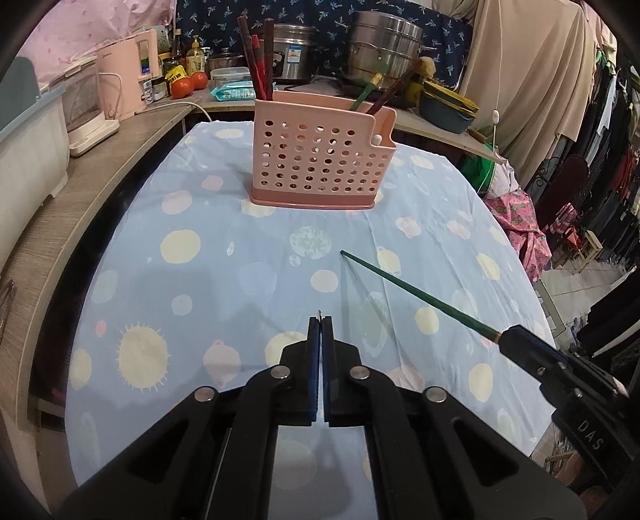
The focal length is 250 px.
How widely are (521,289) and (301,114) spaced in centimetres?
43.1

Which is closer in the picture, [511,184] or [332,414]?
[332,414]

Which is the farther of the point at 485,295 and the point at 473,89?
the point at 473,89

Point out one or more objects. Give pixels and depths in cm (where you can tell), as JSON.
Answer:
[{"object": "pink perforated utensil basket", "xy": [322, 160], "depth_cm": 28.3}, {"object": "wooden counter", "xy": [80, 199]}]

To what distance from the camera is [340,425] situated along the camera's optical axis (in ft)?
0.22

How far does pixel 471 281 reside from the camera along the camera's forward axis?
0.991ft

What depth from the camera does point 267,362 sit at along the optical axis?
0.20 m

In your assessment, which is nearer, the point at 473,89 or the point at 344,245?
the point at 344,245

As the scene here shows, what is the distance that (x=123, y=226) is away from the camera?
10.24 inches

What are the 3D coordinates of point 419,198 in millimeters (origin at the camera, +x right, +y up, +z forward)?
(178, 110, 408)

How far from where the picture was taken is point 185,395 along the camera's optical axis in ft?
0.54

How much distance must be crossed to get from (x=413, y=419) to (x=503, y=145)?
5.170 feet

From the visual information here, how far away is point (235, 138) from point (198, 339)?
40.1 cm

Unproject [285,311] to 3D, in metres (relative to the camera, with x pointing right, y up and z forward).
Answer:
(-0.035, -0.051, 0.236)

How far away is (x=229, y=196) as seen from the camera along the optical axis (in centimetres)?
32.0

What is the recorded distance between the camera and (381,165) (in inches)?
12.13

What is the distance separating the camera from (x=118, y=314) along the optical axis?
19.1cm

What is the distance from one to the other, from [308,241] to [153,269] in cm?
18.9
